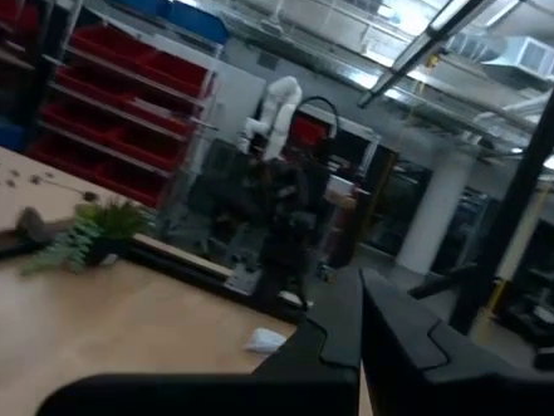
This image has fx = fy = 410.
- the surface at column 489, row 172 to the surface at column 277, row 307 depth separation: 4.0 meters
- distance from camera to the surface at column 483, row 27: 3.6 meters
- line length the surface at column 35, row 200 to the surface at column 483, row 27: 4.0 meters
- greater camera distance (the surface at column 35, row 200, the surface at column 412, row 143): the surface at column 412, row 143
- viewer distance to the surface at column 287, row 112: 3.0 meters
- the surface at column 170, row 187 depth (from camera): 3.5 meters
